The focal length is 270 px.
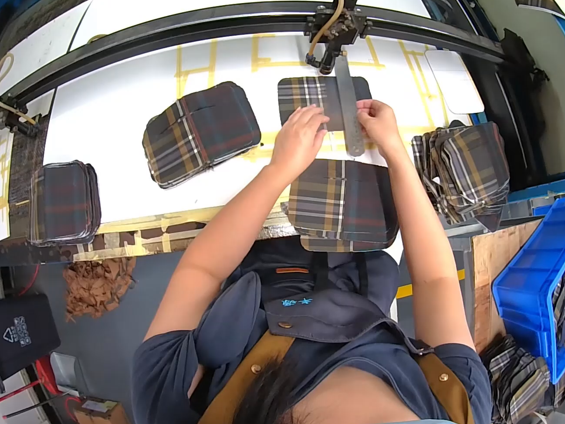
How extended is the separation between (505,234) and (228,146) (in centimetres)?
71.6

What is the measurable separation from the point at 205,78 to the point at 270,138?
7.90 inches

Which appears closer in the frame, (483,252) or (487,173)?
(487,173)

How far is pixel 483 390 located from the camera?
7.09 inches

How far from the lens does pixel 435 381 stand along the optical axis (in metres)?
0.213

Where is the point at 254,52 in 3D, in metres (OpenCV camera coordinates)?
(-0.068, -0.343, 0.504)

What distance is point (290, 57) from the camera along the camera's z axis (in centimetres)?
51.0

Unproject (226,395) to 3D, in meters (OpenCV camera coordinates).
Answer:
(-0.050, 0.148, 0.178)

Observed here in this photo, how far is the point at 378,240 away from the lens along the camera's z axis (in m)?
0.483

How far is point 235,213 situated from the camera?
0.411 m

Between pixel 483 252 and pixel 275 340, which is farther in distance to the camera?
pixel 483 252

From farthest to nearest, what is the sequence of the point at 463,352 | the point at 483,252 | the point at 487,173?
1. the point at 483,252
2. the point at 487,173
3. the point at 463,352

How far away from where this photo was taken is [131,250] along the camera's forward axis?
1.459ft

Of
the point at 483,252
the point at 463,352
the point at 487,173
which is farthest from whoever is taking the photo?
the point at 483,252

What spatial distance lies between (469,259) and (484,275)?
0.210 ft

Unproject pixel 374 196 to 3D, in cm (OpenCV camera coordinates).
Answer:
(17.2, -3.0, 48.3)

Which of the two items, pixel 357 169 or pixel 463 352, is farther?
pixel 357 169

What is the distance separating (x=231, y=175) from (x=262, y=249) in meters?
0.223

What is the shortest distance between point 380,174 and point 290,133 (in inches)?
7.50

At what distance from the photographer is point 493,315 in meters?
0.509

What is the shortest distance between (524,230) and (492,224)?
8.46 inches

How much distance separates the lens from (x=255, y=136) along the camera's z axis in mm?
468

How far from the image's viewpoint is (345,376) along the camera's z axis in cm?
23.6
